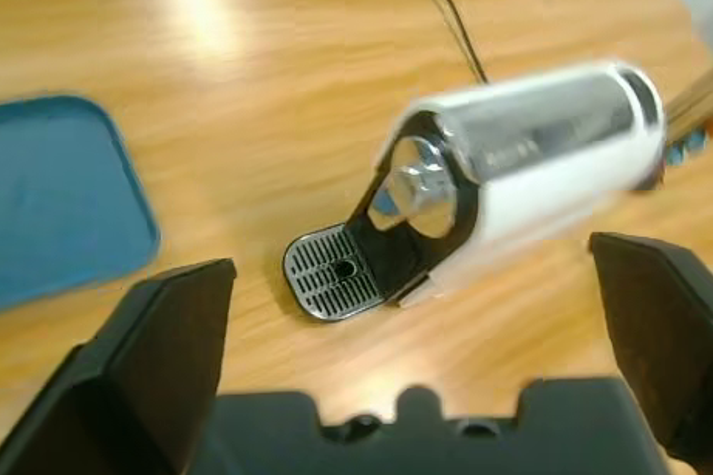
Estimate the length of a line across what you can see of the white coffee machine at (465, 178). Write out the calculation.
True span: about 32.3 cm
Opposite edges: (286, 276), (649, 80)
Apparent span = sqrt((649 - 286)^2 + (276 - 80)^2) = 413 px
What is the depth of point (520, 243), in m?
0.36
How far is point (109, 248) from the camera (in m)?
0.37
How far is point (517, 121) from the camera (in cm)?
27.9
